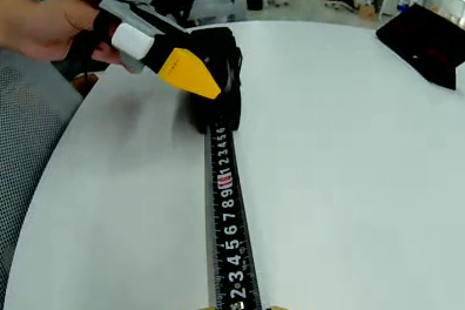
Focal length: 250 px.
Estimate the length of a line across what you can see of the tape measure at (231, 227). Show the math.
Real span ≈ 2.4 cm
Endpoints: (209, 230), (247, 226)
Span in pixels = √((247 − 209)² + (230 − 226)²) = 38 px
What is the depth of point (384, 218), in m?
0.160
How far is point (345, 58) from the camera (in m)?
0.322
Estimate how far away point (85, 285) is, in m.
0.137
